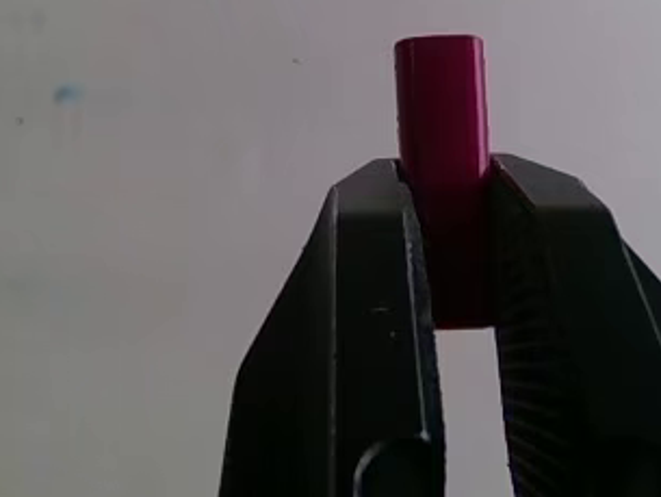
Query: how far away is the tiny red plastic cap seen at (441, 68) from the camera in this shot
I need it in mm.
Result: 95 millimeters.
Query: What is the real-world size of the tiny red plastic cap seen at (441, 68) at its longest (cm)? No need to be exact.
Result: 3 centimeters.
